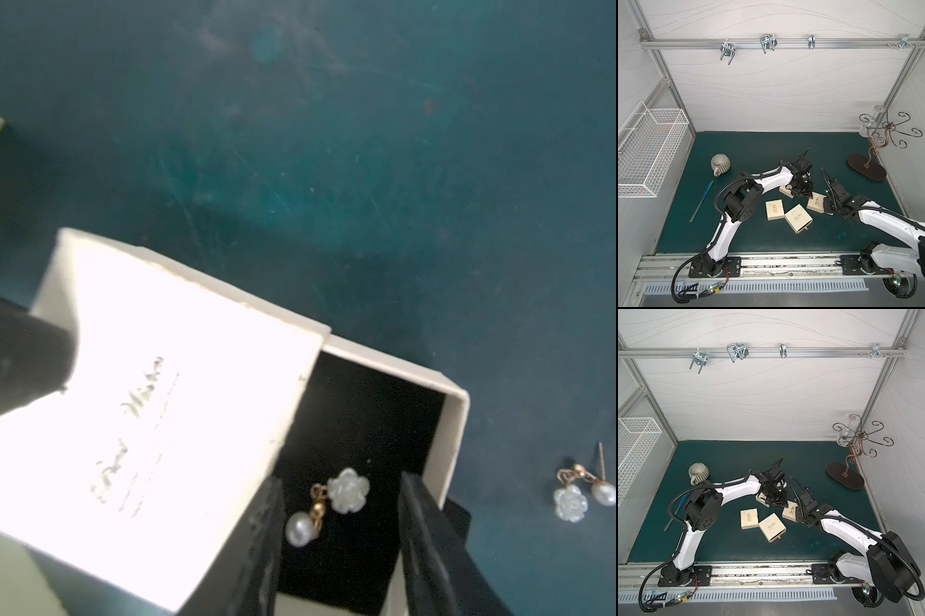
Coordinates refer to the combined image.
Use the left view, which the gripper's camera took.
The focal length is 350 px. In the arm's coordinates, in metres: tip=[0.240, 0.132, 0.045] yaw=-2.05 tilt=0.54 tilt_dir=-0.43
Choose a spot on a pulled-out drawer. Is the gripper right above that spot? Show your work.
Pulled-out drawer: at (455, 426)
Spot straight below the gripper: (330, 455)
Gap right in the image ≈ 0.037 m
Gap up in the image ≈ 0.017 m
Image right, in the arm's axes = (cos(yaw), sin(yaw)) = (cos(-2.05), sin(-2.05)) = (-0.461, -0.887)
Image up, in the arm's axes = (-sin(yaw), cos(yaw)) = (0.887, -0.461)
Move = gap right × image right + gap up × image up = 0.037 × (-0.461, -0.887) + 0.017 × (0.887, -0.461) = (-0.002, -0.041) m
Target = tip + move = (0.240, 0.132) + (-0.002, -0.041) = (0.238, 0.091) m
Distance to move = √((-0.002)² + (-0.041)²) = 0.041 m
Lined up (within 0.02 m)? 0.041 ≥ 0.02, so no
